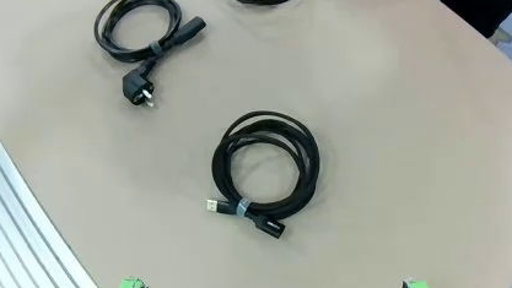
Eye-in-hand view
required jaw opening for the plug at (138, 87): 4.0cm.
